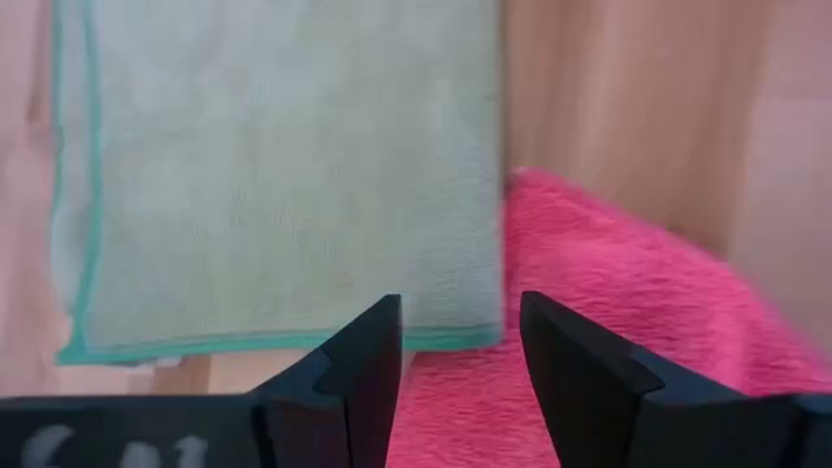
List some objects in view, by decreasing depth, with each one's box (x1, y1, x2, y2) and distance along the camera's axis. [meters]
light green cloth: [52, 0, 502, 363], 0.171 m
pink towel: [389, 170, 832, 468], 0.122 m

